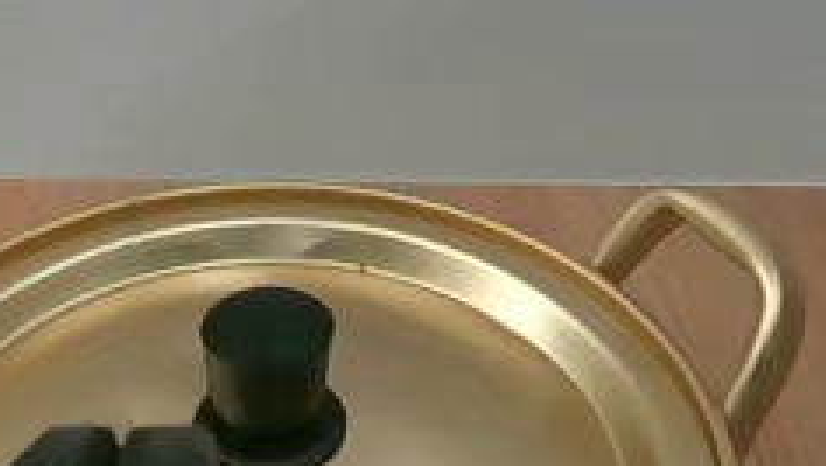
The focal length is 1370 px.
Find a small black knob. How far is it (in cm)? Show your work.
Location: (274, 422)
Opposite edges: (208, 381), (323, 381)
Size in pixels = 323 - 208 = 115 px
Physical size ~ 1.9 cm
Distance from the camera = focal length * physical size / size in pixels = 1370 * 1.9 / 115 = 22.6 cm
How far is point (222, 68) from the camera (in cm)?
43.8
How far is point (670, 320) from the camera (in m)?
0.379
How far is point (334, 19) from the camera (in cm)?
42.7
